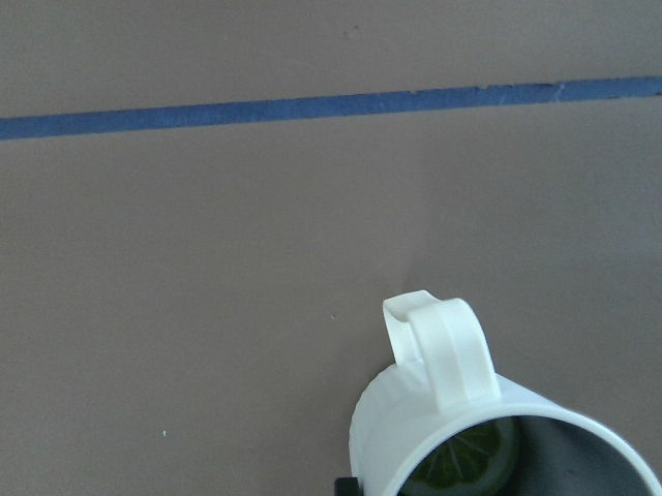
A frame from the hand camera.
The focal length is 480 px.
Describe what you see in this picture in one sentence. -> A white mug with something green inside is at the lower right, over a plain grey-brown surface crossed by a blue stripe near the top.
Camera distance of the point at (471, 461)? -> The point at (471, 461) has a depth from the camera of 8.0 inches.
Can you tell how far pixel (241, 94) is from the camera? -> The camera depth at pixel (241, 94) is 8.8 inches.
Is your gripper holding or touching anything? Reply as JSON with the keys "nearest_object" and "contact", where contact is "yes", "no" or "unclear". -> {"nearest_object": "white mug", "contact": "unclear"}
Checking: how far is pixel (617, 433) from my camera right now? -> The distance from the camera to pixel (617, 433) comes out to 8.9 inches.
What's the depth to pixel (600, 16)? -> The estimated depth of pixel (600, 16) from the camera is 9.1 inches.
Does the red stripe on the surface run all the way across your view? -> The stripe does run all the way across, but it is blue, not red.
